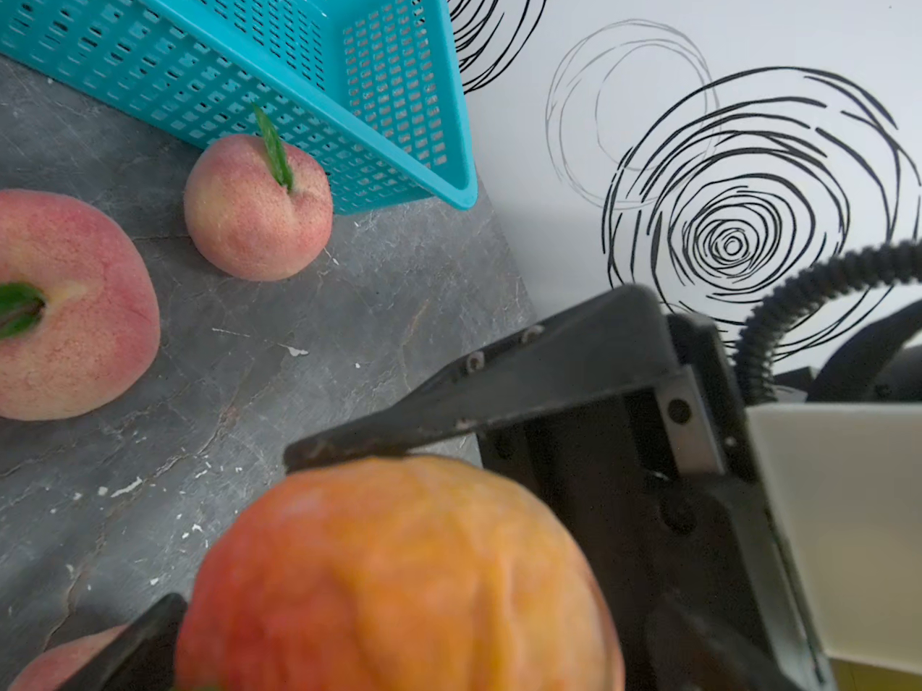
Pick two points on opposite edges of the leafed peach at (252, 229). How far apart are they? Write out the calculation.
Real span ≈ 5.8 cm
Edges: (239, 277), (270, 167)
Apparent span = √((270 - 239)² + (277 - 167)²) = 114 px
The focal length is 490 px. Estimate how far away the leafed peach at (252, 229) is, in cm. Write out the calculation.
Depth = focal length · real span / apparent span = 490 · 5.8 / 114 = 24.9 cm
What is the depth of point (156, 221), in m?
0.27
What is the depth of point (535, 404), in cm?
9.1
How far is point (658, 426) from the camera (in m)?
0.12
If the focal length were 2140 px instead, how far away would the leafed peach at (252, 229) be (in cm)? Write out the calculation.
Depth = focal length · real span / apparent span = 2140 · 5.8 / 114 = 108.9 cm
